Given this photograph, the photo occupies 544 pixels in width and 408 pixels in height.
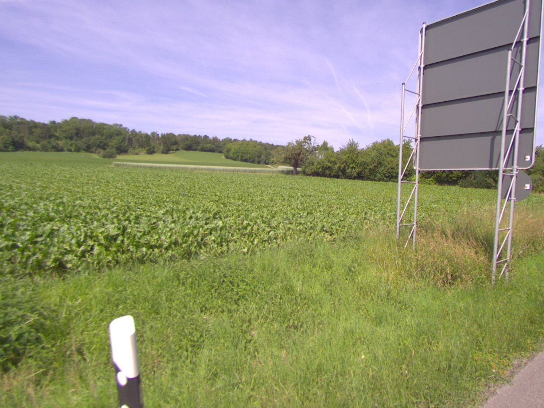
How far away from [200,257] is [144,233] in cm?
165

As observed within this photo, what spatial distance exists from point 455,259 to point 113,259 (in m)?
5.88

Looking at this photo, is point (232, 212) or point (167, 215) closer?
point (167, 215)

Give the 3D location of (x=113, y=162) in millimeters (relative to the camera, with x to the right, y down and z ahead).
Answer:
(-32775, -8269, 76596)

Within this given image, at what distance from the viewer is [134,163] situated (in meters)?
77.1

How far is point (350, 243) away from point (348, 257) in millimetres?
1122

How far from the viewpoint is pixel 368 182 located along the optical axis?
50.8 metres

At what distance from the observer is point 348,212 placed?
16.0m

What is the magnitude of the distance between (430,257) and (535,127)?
316 cm

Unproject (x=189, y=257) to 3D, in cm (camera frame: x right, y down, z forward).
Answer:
(-138, 87, 616)

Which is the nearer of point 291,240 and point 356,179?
point 291,240

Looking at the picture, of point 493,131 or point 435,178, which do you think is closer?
point 493,131

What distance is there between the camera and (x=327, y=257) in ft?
23.0

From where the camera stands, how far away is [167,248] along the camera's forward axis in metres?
6.80

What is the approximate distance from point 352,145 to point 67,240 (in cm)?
5767

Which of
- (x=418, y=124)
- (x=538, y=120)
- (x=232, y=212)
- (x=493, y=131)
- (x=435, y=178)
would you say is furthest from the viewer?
(x=435, y=178)

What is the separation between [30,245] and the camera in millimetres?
6103

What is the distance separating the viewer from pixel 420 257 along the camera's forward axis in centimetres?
676

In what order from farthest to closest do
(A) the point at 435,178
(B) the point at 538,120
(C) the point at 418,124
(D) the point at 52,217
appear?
(A) the point at 435,178
(D) the point at 52,217
(C) the point at 418,124
(B) the point at 538,120

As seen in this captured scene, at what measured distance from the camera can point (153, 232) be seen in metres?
7.23

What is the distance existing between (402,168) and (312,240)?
8.43 feet

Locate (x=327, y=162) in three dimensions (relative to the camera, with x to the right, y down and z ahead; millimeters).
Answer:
(9733, -7013, 62632)

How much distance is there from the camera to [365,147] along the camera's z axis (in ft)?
205
